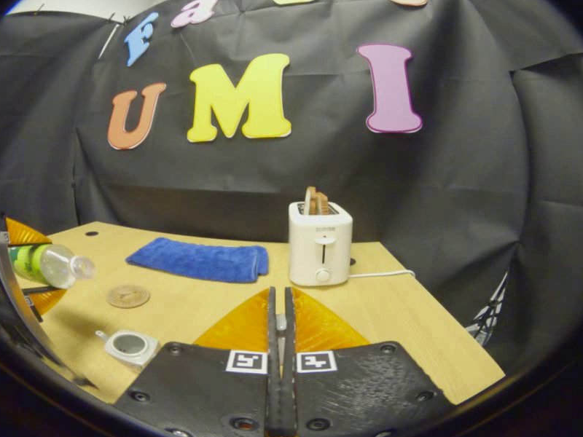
Compared with the white toaster, the blue cloth at 210,262 sits to the left in the photo.
direction to move the white toaster to reach the round coaster at 130,295, left or right: left
Pushing the blue cloth at 210,262 to the round coaster at 130,295 moves it, in depth from the camera, closer
